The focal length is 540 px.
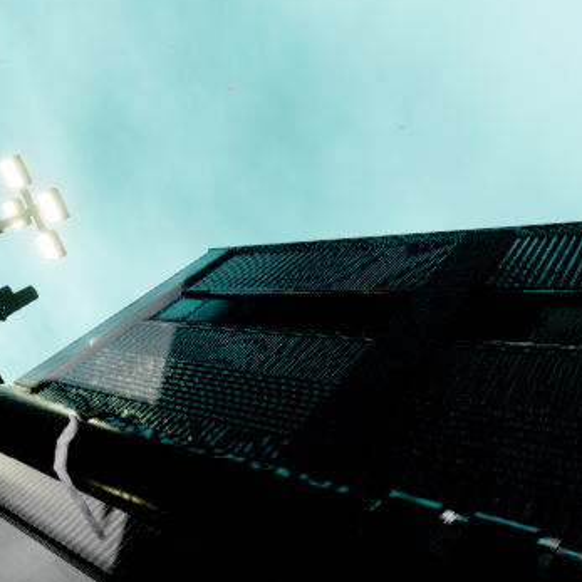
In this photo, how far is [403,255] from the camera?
42.2 ft

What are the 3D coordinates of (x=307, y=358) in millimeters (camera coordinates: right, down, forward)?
(247, 1261, 9724)

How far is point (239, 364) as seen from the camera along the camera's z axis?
10186 mm

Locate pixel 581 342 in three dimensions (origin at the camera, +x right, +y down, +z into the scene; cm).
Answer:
(414, 82, 832)

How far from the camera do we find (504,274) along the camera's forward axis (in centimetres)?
1067

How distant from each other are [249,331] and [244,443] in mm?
3820

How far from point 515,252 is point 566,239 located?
927 mm

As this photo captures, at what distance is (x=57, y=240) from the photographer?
12.3m

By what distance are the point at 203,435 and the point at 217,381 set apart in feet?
5.24

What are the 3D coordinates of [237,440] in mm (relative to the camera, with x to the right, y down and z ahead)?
(-854, 2317, 7998)

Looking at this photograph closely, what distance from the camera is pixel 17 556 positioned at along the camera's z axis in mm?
6806

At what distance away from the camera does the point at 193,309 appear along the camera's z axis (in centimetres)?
1377

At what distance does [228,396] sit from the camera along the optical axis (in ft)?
30.2

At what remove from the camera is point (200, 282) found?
15272 millimetres

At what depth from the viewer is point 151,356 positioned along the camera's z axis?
11.6 metres
